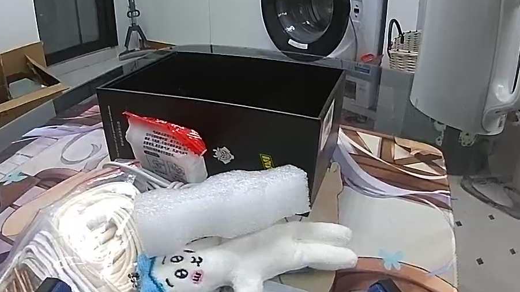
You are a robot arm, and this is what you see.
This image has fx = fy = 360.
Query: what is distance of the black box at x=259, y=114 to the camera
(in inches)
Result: 8.5
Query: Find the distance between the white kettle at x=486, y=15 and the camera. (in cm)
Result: 27.8
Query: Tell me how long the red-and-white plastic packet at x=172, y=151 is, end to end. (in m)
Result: 0.057
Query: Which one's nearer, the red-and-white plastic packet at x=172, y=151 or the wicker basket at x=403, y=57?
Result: red-and-white plastic packet
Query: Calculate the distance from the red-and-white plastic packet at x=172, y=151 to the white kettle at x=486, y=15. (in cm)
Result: 37.3
